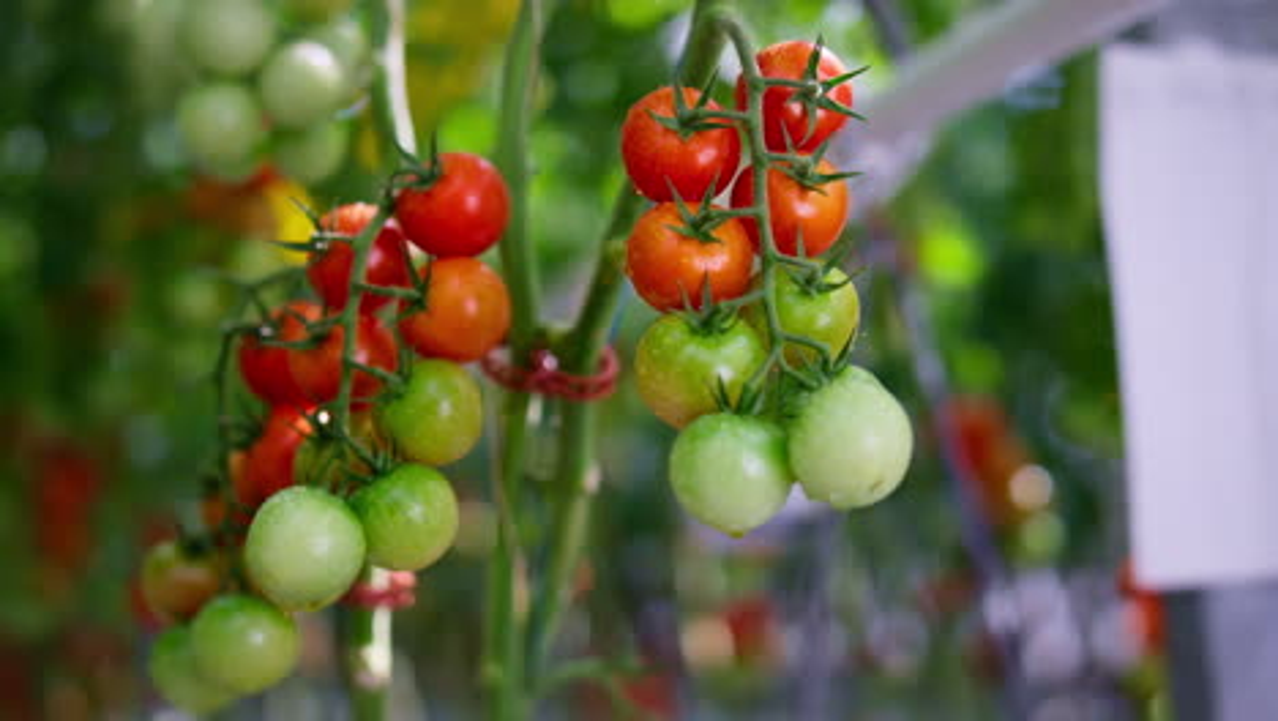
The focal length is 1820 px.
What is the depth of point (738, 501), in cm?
40.9
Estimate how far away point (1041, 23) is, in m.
0.627
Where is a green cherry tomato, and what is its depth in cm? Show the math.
Pixel: (850, 441)
Opposite edges: (842, 506), (861, 370)
Size in the image = sqrt((861 - 842)^2 + (506 - 370)^2) = 137 px
Physical size: about 3.1 cm
Distance from the camera = focal length * physical size / size in the image = 1820 * 3.1 / 137 = 41.2 cm
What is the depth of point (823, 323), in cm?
42.2
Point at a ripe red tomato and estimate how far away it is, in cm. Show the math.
Pixel: (686, 260)
Opposite edges: (626, 255), (752, 266)
Size in the image = sqrt((752 - 626)^2 + (266 - 255)^2) = 126 px
Physical size: about 2.9 cm
Distance from the camera = focal length * physical size / size in the image = 1820 * 2.9 / 126 = 41.9 cm
